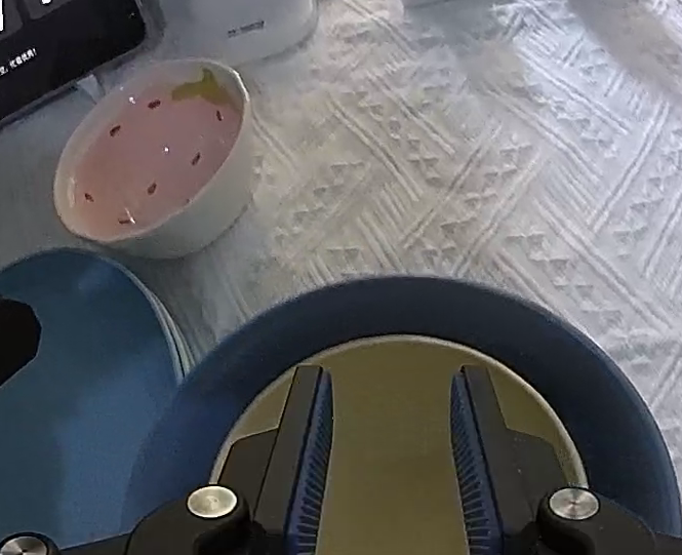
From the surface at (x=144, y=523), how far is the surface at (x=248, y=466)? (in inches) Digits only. 0.8
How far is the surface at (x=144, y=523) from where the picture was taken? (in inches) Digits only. 3.1
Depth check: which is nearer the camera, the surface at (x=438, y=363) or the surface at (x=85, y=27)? surface at (x=438, y=363)
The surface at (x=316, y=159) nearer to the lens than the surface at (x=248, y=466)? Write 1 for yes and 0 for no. 0
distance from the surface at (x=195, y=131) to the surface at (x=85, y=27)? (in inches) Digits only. 6.3
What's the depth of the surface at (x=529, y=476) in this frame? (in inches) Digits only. 3.5
